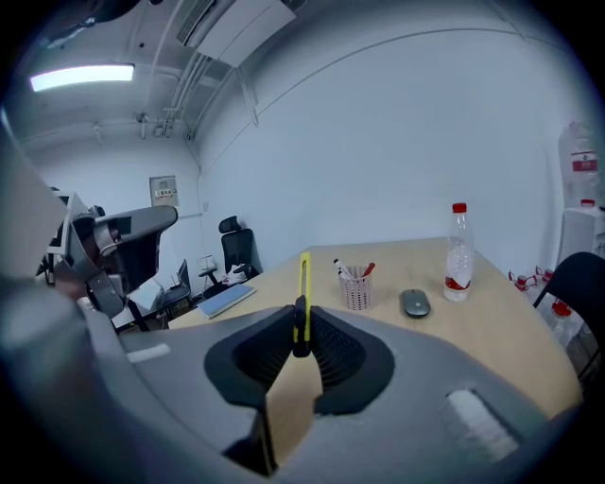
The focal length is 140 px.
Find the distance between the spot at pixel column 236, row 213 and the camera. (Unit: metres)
~1.618 metres
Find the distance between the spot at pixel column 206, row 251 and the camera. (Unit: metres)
~2.196 metres
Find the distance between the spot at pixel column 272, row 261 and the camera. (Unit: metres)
~1.446 metres
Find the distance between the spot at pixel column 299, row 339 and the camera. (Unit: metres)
~0.093 metres
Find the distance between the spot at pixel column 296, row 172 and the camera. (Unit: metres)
~1.040 metres
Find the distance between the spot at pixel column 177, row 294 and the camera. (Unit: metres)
~1.353 metres
